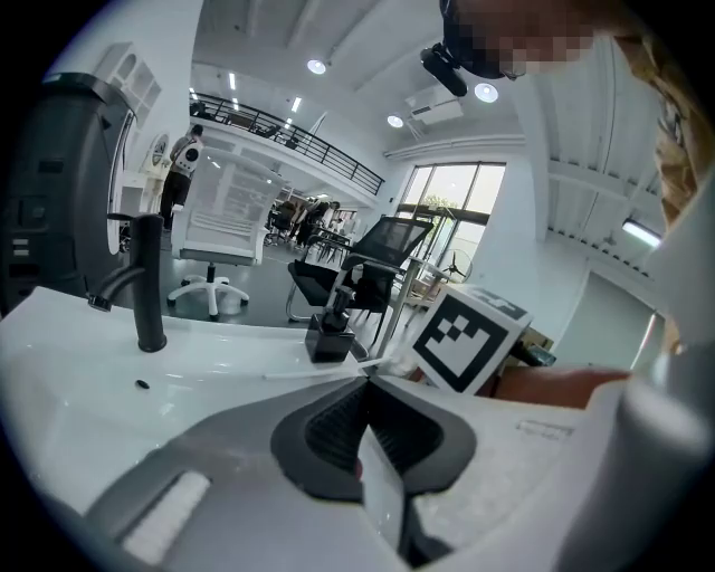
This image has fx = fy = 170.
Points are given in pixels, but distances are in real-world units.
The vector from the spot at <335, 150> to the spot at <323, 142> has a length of 45 centimetres.
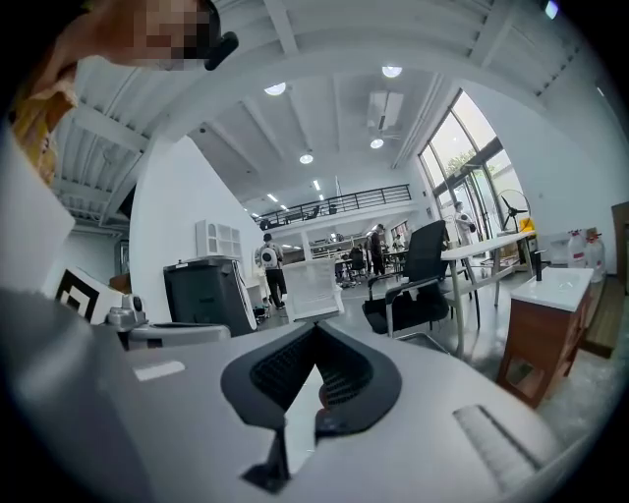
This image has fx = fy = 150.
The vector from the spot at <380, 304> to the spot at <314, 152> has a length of 589 centimetres.
